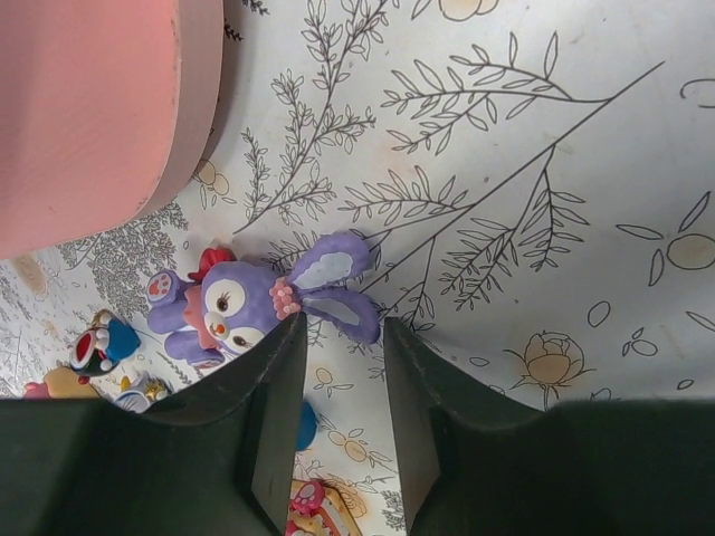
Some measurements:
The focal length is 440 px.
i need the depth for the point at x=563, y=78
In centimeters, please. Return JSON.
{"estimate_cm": 9.4}

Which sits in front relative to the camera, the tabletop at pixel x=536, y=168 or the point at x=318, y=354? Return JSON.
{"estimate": "tabletop at pixel x=536, y=168"}

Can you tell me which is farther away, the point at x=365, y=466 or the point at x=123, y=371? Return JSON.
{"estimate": "point at x=123, y=371"}

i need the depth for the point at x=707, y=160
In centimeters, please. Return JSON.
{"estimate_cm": 8.8}

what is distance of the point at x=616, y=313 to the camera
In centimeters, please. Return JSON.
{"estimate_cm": 11.1}

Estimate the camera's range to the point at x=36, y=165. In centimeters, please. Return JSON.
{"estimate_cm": 16.6}

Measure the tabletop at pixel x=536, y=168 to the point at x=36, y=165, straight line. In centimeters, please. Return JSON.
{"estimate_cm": 17.7}

